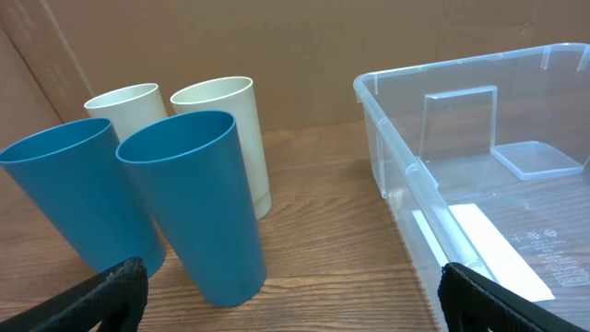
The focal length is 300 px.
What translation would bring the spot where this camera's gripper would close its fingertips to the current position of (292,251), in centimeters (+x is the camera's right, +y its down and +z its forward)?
(-0.2, 5.9, 23.4)

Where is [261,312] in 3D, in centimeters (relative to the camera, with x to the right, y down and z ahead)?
(-3.1, 13.1, 27.1)

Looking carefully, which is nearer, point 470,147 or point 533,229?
point 533,229

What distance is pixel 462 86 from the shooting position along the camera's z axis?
1.237ft

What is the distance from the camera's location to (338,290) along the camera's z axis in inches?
10.91

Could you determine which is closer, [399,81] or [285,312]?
[285,312]

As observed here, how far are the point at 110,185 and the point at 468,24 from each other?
1.950 ft

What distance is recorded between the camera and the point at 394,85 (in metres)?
0.365

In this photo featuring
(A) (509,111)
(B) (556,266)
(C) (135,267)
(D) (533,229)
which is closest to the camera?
(C) (135,267)

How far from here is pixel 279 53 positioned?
1.811 ft

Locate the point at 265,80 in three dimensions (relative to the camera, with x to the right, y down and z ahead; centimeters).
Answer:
(-5.8, -16.7, 57.9)

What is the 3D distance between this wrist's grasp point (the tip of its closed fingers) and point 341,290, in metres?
0.202

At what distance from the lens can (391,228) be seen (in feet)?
1.095

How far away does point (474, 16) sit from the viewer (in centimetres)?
51.1

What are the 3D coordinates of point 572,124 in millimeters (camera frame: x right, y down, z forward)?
(351, -54, 377)

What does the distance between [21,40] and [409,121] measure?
0.707 m

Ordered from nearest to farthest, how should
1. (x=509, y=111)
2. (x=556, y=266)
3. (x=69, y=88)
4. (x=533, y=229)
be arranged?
(x=556, y=266), (x=533, y=229), (x=509, y=111), (x=69, y=88)

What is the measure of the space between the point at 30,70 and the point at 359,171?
26.19 inches

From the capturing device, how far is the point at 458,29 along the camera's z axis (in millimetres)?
522

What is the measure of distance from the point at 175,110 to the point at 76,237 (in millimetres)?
150

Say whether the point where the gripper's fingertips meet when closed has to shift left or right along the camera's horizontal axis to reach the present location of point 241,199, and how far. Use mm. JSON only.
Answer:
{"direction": "left", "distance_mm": 42}

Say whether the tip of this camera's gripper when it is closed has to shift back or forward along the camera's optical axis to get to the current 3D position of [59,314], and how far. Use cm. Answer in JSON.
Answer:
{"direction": "back", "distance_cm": 3.5}

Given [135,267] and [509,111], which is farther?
[509,111]

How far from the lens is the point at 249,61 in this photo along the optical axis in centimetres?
56.1

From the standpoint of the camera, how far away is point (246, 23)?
1.729ft

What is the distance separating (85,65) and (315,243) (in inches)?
22.49

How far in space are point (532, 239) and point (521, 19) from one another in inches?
16.75
